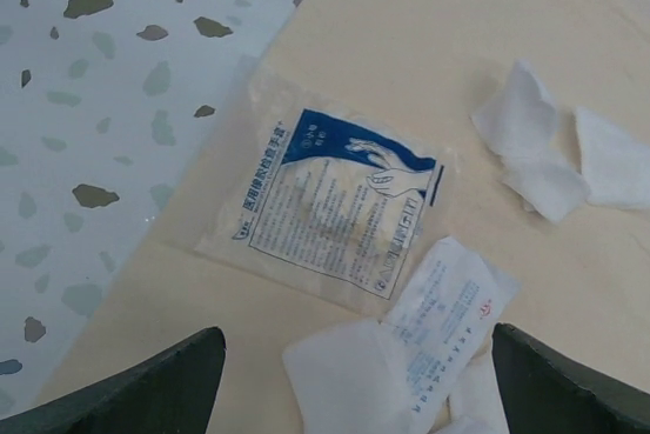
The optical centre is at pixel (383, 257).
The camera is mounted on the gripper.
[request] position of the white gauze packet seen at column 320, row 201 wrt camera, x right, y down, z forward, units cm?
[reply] [-3.2, -2.9, 23.3]
